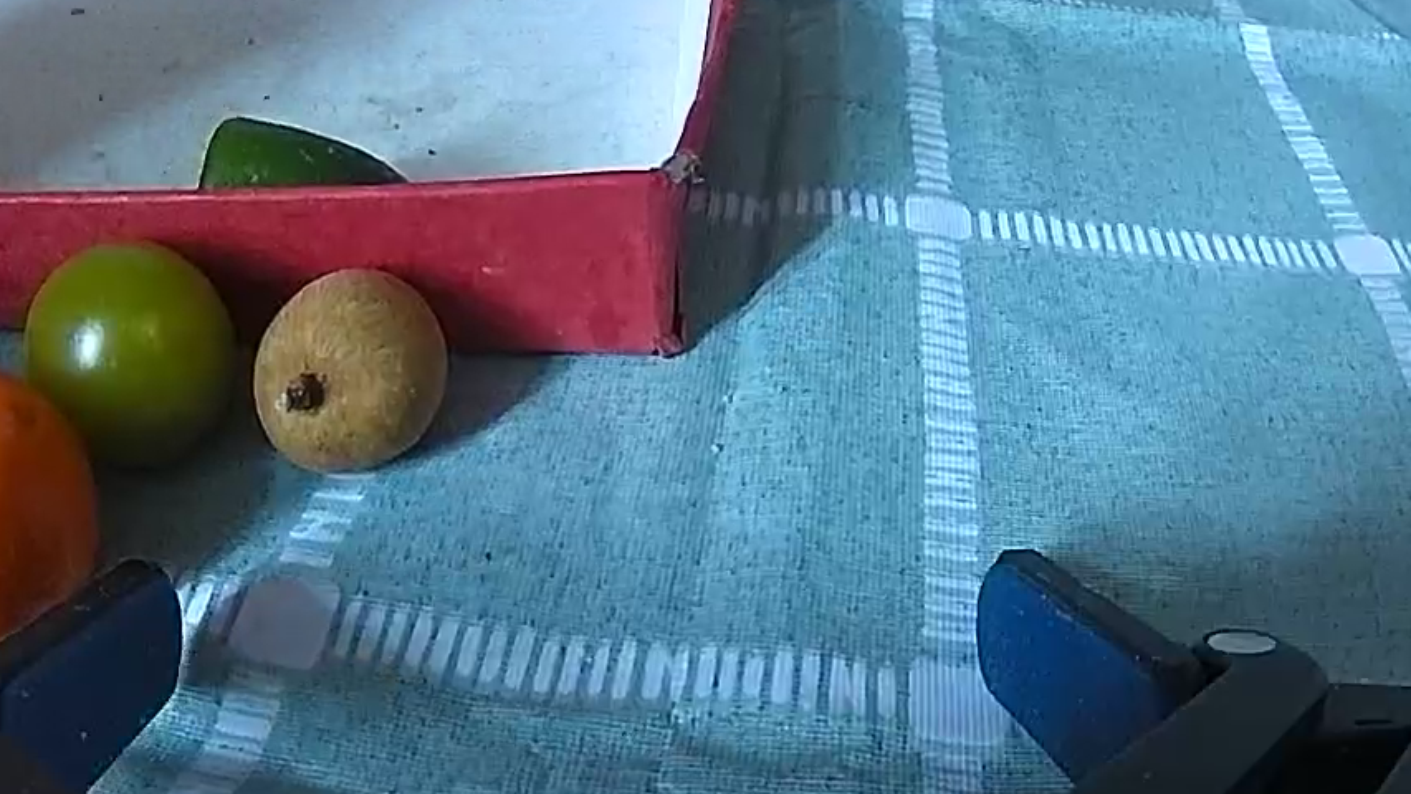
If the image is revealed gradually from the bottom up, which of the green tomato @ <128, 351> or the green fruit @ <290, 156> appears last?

the green fruit

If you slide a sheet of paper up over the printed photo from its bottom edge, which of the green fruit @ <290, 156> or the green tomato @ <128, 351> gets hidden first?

the green tomato

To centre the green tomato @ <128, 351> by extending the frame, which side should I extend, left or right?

left

